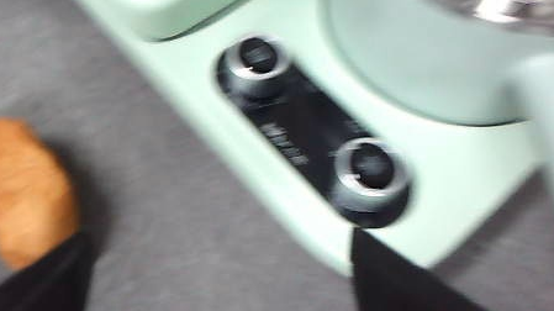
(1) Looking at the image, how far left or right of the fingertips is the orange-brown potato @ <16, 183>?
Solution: Should be 4.3 in to the left.
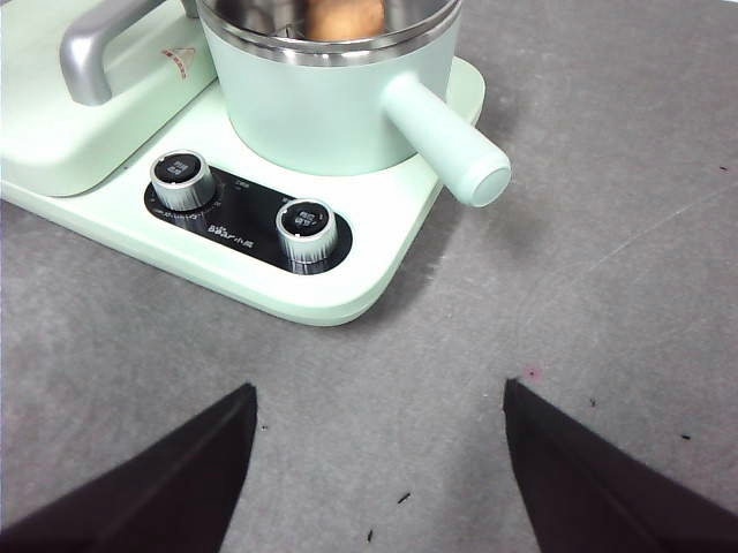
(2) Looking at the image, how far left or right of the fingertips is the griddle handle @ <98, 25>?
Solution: Should be 6.4 in to the left.
